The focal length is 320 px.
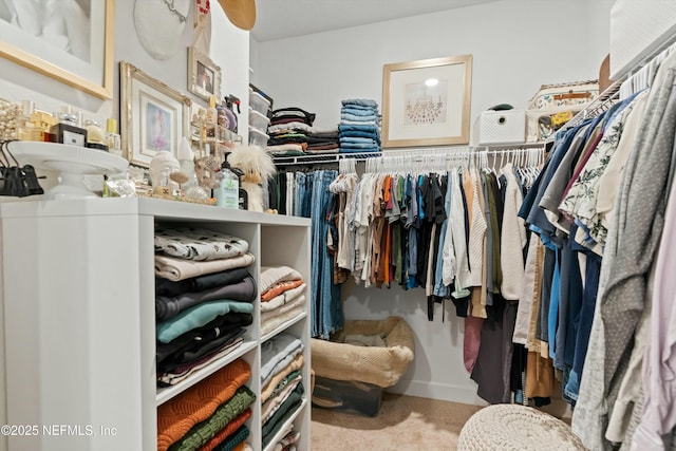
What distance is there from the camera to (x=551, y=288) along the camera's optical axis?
1164mm

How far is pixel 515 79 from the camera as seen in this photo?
213 centimetres

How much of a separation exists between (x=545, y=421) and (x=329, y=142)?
6.24 ft

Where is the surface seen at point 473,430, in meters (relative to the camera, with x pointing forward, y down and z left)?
(1.25, 0.79, -0.53)

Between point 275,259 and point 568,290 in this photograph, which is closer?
point 568,290

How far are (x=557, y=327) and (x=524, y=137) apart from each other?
122 centimetres

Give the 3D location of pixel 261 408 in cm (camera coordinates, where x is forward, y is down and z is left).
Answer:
(101, 57, 24)

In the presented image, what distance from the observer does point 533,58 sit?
82.6 inches

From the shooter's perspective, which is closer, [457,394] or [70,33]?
[70,33]

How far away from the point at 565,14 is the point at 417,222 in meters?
1.63

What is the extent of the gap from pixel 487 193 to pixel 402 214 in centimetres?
48

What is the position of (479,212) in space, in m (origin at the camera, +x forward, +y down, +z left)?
(1.78, -0.07, -0.77)

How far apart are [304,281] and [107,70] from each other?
92 cm

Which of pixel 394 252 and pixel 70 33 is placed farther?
pixel 394 252

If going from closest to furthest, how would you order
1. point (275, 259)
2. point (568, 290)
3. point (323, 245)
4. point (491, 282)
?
point (568, 290) → point (275, 259) → point (491, 282) → point (323, 245)

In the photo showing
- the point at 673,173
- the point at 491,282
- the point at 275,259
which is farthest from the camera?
the point at 491,282

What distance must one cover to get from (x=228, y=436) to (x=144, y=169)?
0.84 m

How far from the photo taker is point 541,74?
82.1 inches

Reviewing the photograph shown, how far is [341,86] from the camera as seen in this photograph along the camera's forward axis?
2.47m

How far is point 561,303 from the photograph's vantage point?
1.02 metres

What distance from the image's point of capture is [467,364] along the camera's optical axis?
79.3 inches

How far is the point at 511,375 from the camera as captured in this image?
182cm

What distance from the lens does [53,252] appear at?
0.63 meters
